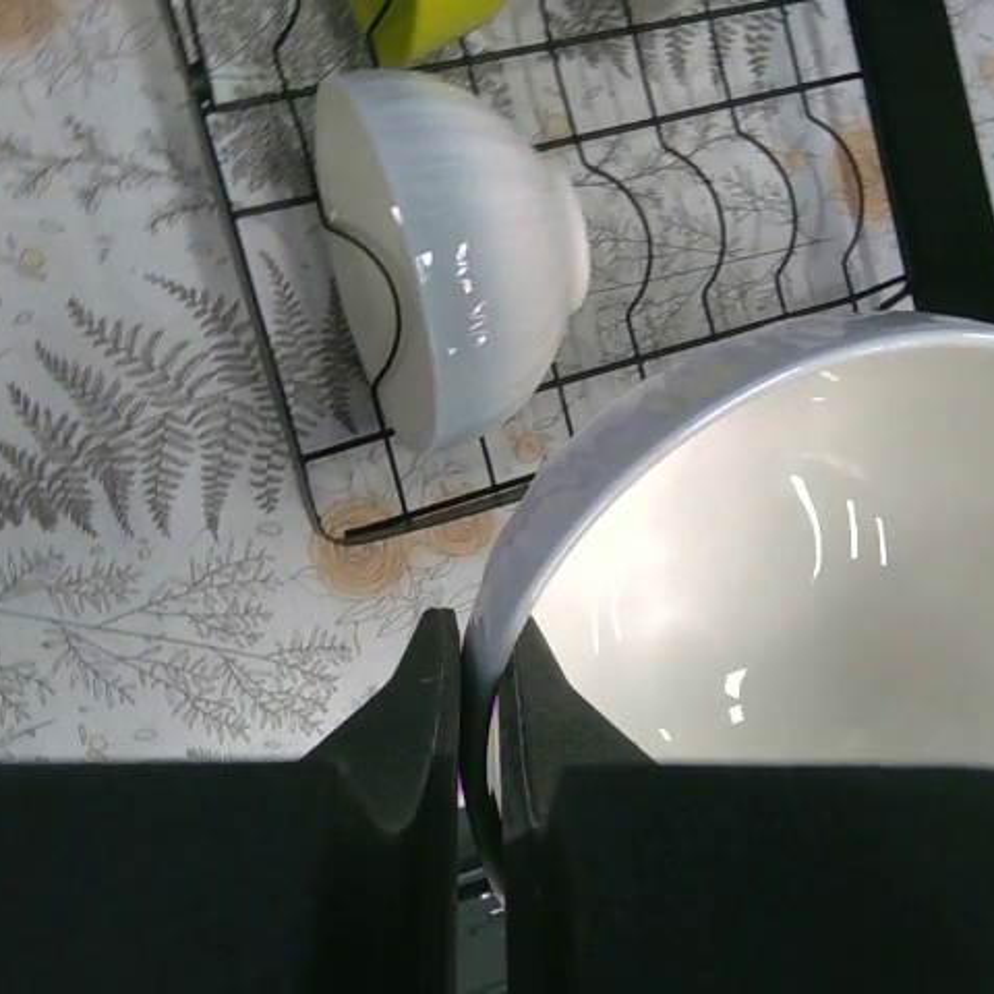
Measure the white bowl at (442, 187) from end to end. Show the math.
Real size ≈ 10.0 cm
Edges: (425, 78), (494, 427)
Size in pixels = √((494 - 425)² + (427 - 78)²) = 356 px
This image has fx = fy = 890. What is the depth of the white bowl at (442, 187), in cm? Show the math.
Depth = focal length × real size / size in pixels = 890 × 10.0 / 356 = 25.0 cm
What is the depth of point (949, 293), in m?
0.374
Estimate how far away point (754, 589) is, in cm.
17.9
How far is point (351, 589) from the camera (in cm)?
35.3
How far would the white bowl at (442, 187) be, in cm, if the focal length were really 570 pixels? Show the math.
Depth = focal length × real size / size in pixels = 570 × 10.0 / 356 = 16.0 cm
